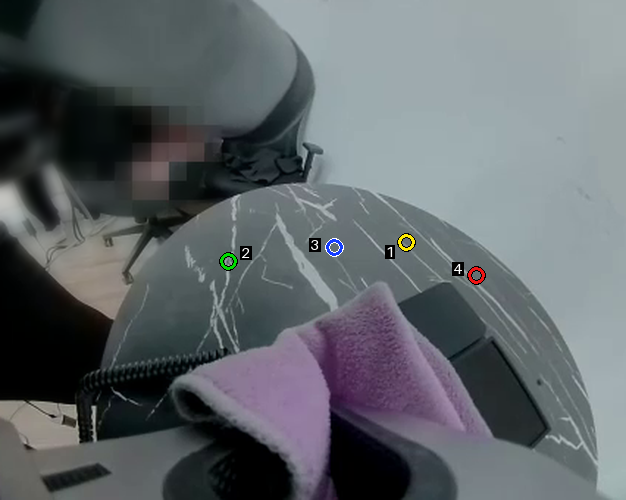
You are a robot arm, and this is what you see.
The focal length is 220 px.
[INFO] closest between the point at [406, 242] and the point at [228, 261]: the point at [228, 261]
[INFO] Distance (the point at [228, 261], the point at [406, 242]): 31.1cm
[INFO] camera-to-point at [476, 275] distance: 39.4cm
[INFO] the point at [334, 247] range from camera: 32.3cm
